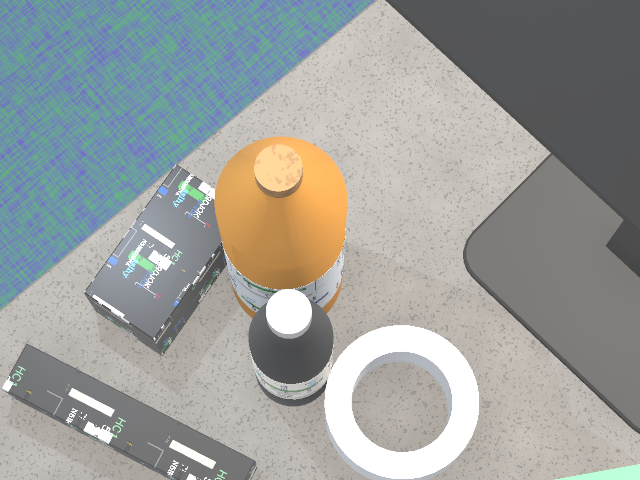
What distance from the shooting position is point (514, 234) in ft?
4.481

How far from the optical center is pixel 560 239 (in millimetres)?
1365

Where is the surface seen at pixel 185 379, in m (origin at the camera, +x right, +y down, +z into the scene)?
(-0.105, 0.109, 1.349)

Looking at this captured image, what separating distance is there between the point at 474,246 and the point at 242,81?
2.623 ft

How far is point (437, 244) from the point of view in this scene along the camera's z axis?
1374 millimetres

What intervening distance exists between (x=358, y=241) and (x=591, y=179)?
219 millimetres

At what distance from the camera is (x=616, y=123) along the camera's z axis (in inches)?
43.90

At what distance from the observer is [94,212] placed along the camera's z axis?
2069 millimetres

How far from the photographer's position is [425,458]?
1.287 m

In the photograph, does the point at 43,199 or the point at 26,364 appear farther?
the point at 43,199

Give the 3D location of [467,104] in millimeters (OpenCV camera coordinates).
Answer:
(119, -110, 1401)

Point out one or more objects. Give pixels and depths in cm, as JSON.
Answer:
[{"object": "bottle", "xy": [291, 348], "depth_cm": 117.1}]

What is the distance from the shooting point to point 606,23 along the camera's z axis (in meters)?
1.007

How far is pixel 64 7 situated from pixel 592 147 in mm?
1093

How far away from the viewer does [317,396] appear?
1.337 m

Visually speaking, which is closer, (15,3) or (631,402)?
(631,402)

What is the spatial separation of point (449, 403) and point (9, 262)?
2.857 ft

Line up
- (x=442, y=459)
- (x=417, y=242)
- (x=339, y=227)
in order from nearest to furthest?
(x=339, y=227) < (x=442, y=459) < (x=417, y=242)
